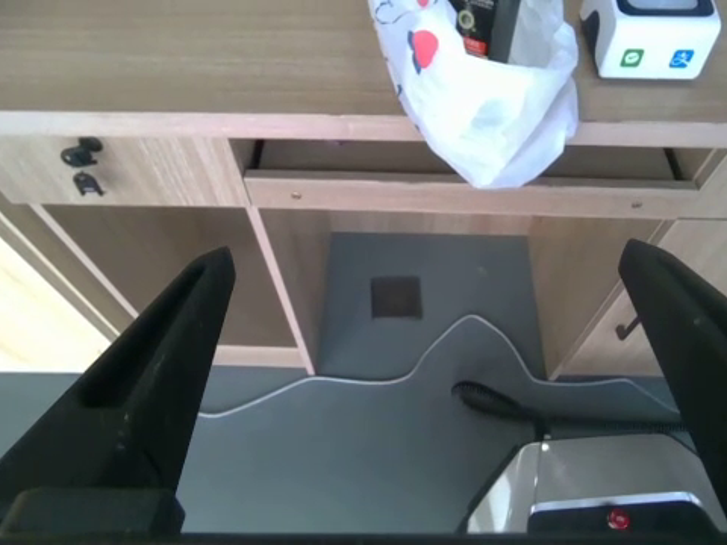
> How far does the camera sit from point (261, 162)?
Close to 58.0 cm.
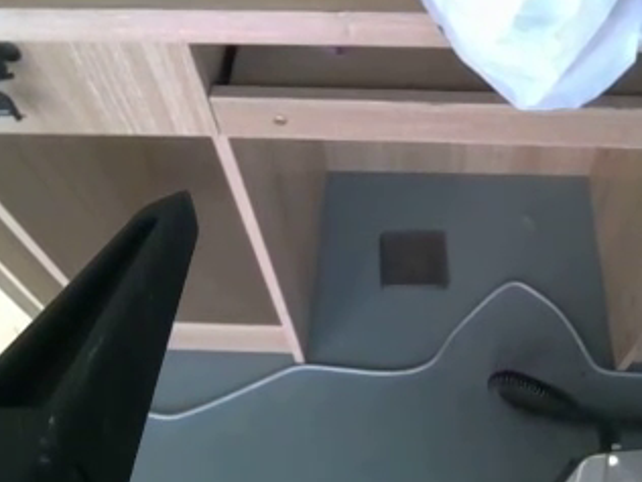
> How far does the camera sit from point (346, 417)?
Close to 103.7 cm.
